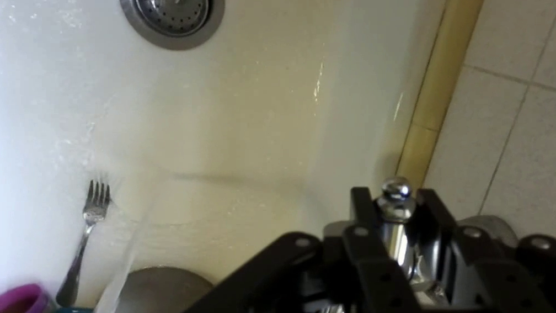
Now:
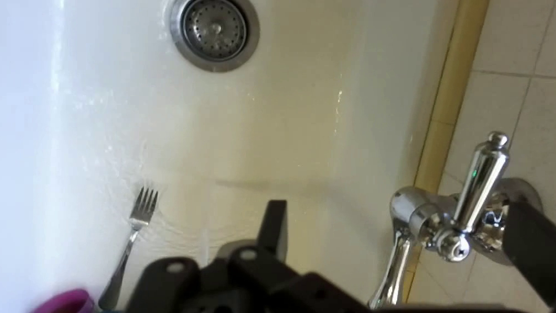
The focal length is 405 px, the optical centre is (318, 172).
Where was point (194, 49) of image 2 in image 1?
[148, 21]
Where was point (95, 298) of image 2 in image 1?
[51, 294]
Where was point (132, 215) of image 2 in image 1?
[85, 209]
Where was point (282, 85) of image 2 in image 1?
[251, 68]
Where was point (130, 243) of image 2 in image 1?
[85, 238]
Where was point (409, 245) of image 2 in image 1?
hidden
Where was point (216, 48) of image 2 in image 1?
[177, 20]
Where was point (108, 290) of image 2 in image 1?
[66, 285]
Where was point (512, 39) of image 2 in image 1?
[512, 29]
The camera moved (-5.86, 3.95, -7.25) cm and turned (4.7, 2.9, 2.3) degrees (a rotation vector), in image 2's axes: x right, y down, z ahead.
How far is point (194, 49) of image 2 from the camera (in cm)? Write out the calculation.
In image 1: (148, 21)
Lens distortion: small
With the camera's turn undone = (148, 21) rotated by (-4.7, -2.9, -2.3) degrees = (123, 62)
Shift in x = 123 - 194 = -71 px
Pixels from centre = 123 - 318 = -195 px
Depth = (focal length × move right - pixels from centre × move ahead) / shift = (405 × (-5.86) - (-195) × (-7.25)) / (-71) = (-2373.3 - 1413.75) / (-71) = -3787.05 / (-71) = 53.3 cm
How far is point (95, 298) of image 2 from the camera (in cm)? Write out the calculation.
In image 1: (51, 294)
Lens distortion: small
With the camera's turn undone = (51, 294) rotated by (-4.7, -2.9, -2.3) degrees = (18, 348)
Shift in x = 18 - 95 = -77 px
Pixels from centre = 18 - 318 = -300 px
Depth = (focal length × move right - pixels from centre × move ahead) / shift = (405 × (-5.86) - (-300) × (-7.25)) / (-77) = (-2373.3 - 2175) / (-77) = -4548.3 / (-77) = 59.1 cm
